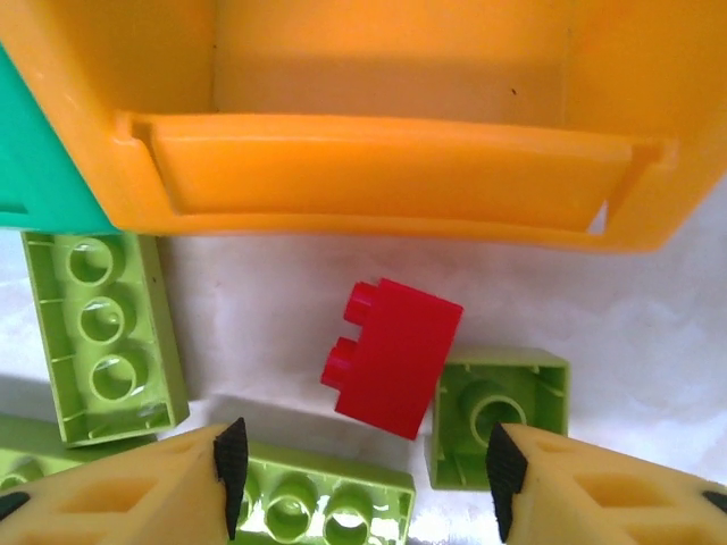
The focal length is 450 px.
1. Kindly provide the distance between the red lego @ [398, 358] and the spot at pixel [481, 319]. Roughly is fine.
4 centimeters
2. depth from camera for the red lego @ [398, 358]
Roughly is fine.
10 centimeters
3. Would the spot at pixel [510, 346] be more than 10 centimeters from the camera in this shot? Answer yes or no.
yes
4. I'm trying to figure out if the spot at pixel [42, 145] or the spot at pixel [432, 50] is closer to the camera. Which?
the spot at pixel [42, 145]
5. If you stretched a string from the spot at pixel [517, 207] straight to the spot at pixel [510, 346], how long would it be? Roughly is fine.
5 centimeters
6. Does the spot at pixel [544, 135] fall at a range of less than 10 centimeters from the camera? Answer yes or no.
yes
